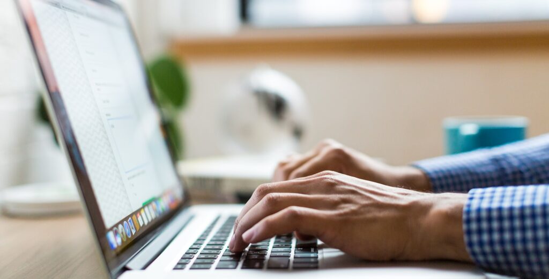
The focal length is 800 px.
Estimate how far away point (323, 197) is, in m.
0.59
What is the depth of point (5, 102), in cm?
90.9
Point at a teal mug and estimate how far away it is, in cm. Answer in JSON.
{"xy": [482, 132], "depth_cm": 88.8}
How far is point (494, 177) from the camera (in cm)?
79.4
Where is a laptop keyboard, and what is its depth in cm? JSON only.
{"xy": [251, 255], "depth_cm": 58.5}
